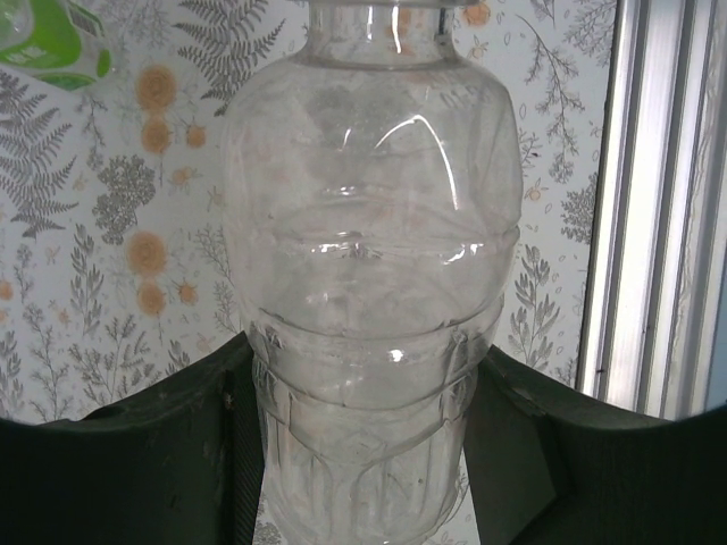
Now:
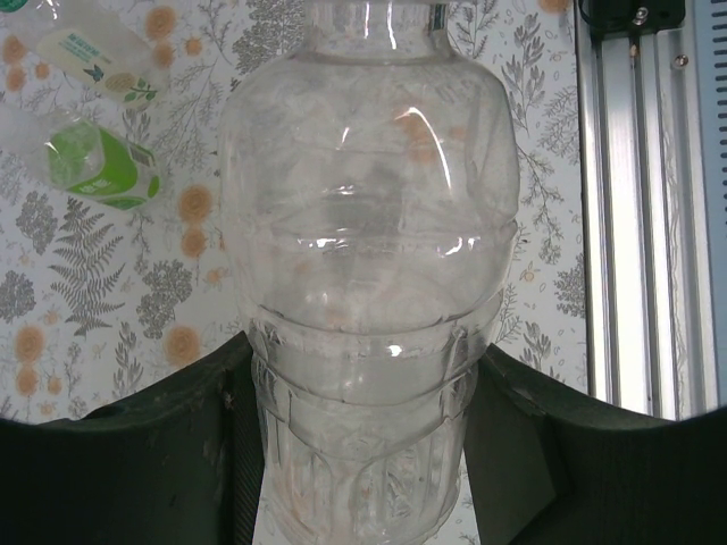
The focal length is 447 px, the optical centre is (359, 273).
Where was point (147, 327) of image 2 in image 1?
[105, 231]
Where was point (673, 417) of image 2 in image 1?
[664, 353]
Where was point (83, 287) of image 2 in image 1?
[28, 182]
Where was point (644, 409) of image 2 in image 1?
[637, 342]
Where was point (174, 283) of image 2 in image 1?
[134, 182]
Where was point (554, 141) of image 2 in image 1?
[584, 35]
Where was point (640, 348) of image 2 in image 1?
[643, 279]
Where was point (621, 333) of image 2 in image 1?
[626, 262]
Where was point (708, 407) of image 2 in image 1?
[702, 344]
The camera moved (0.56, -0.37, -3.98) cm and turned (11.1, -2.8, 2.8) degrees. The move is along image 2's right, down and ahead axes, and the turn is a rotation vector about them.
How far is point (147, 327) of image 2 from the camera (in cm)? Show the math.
In image 1: (105, 231)
Lens distortion: small
Without the rotation = (105, 231) rotated by (-11.1, 2.8, -2.8) degrees = (133, 330)
Disparity in x = 133 - 147 = -14 px
Pixels from centre = 133 - 359 = -226 px
Depth = (focal length · move right - pixels from centre · move ahead) / disparity = (447 · 0.56 - (-226) · (-3.98)) / (-14) = (250.32 - 899.48) / (-14) = -649.16 / (-14) = 46.4 cm
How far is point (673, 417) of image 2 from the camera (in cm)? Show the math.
In image 1: (664, 353)
Lens distortion: small
Without the rotation = (664, 353) rotated by (-11.1, 2.8, -2.8) degrees = (721, 434)
Disparity in x = 721 - 673 = 48 px
Pixels from centre = 721 - 359 = 362 px
Depth = (focal length · move right - pixels from centre · move ahead) / disparity = (447 · 0.56 - 362 · (-3.98)) / 48 = (250.32 - (-1440.76)) / 48 = 1691.08 / 48 = 35.2 cm
